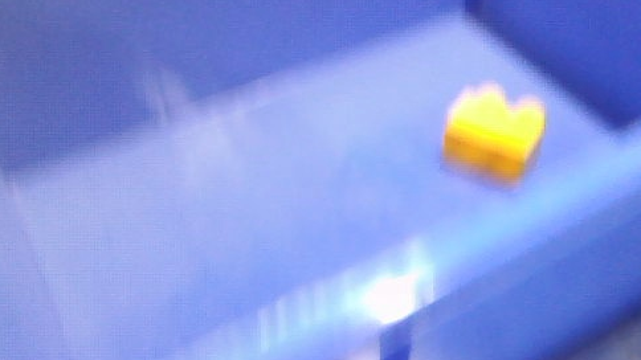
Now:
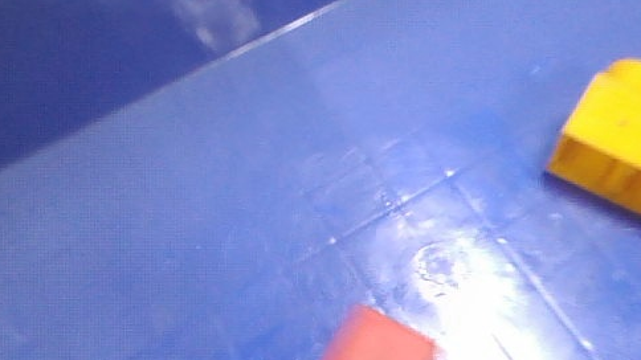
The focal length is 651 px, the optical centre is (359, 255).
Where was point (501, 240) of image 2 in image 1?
[415, 177]
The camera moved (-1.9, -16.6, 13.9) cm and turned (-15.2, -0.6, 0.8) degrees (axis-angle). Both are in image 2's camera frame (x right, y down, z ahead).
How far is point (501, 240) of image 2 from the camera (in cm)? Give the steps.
Match in image 1: (415, 177)
Lens distortion: small
With the camera's turn undone = (415, 177) rotated by (15.2, 0.6, -0.8) degrees = (424, -10)
Disparity in y = -10 - 240 = -250 px
Pixels from centre = -10 - 255 = -265 px
Depth = (focal length * move down - pixels from centre * move ahead) / disparity = (651 * (-16.6) - (-265) * 13.9) / (-250) = (-10806.6 - (-3683.5)) / (-250) = -7123.1 / (-250) = 28.5 cm
